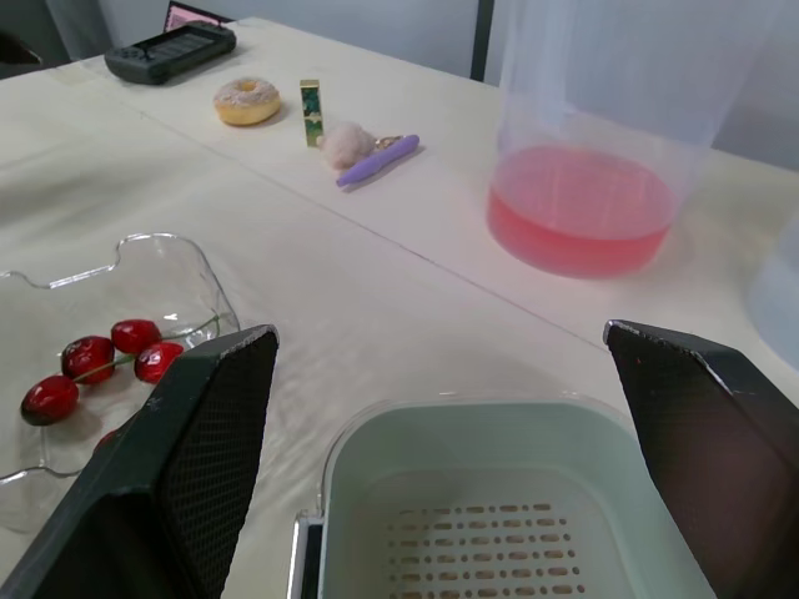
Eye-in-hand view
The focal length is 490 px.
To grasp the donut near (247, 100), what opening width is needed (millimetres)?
80 millimetres
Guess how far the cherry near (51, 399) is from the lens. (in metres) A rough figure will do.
0.29 metres
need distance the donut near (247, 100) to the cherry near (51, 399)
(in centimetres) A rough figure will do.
43 centimetres
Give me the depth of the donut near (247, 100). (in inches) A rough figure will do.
24 inches
